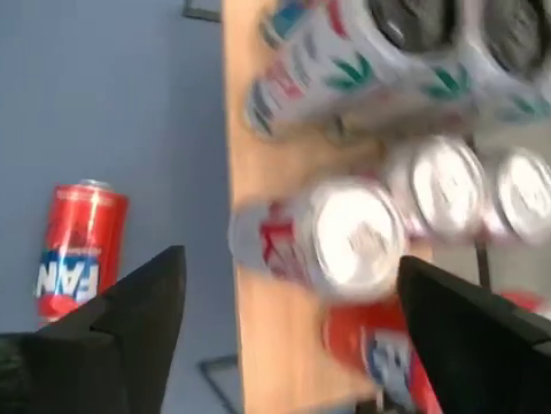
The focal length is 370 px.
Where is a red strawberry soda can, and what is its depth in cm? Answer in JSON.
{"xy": [79, 263], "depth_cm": 30.6}
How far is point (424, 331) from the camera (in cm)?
9.4
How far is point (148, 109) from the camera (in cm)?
39.9
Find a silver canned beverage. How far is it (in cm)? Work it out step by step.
Pixel: (321, 237)
Opposite edges: (317, 184), (317, 293)
Span in pixels = 293 - 184 = 109 px
Physical span: about 5.2 cm
Depth = focal length * physical span / span in pixels = 370 * 5.2 / 109 = 17.7 cm
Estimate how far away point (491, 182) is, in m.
0.214
